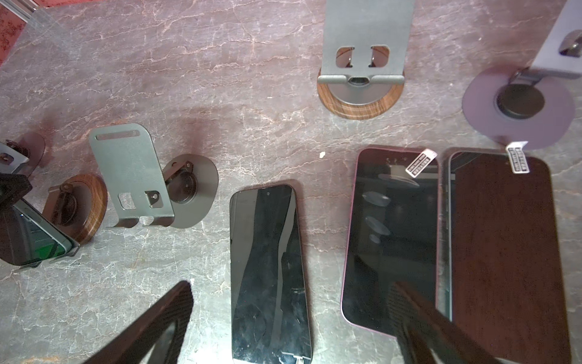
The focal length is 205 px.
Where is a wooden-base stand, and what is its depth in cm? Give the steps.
Position in the image: (91, 208)
Endpoints: (55, 186), (102, 219)
Apparent size = √((102 − 55)² + (219 − 186)²) = 57 px
Real size ≈ 7.1 cm
Depth = focal length × real size ÷ apparent size = 205 × 7.1 ÷ 57 = 25.5 cm
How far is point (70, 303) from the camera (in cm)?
23.0
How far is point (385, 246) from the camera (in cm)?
17.6
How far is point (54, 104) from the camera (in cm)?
34.0
